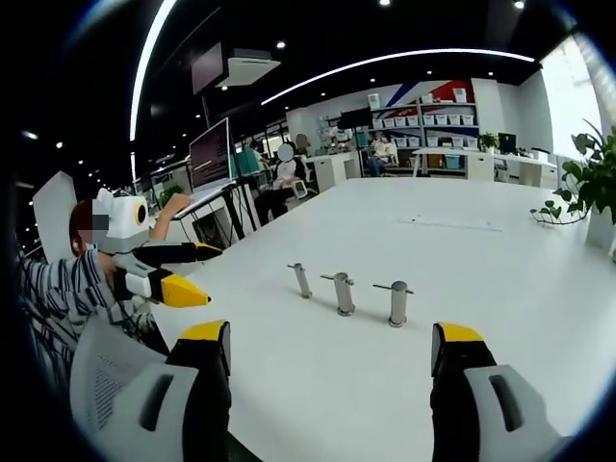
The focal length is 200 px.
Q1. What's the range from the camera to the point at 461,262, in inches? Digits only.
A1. 12.4

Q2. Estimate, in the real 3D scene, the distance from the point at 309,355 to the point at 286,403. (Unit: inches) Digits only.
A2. 2.9

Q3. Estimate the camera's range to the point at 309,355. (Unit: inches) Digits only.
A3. 8.8

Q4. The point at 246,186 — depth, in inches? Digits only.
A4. 83.8

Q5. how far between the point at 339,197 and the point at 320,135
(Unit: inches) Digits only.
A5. 214.5

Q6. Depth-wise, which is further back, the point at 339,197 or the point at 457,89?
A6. point at 457,89

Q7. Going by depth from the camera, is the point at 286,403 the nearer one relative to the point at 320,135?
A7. yes

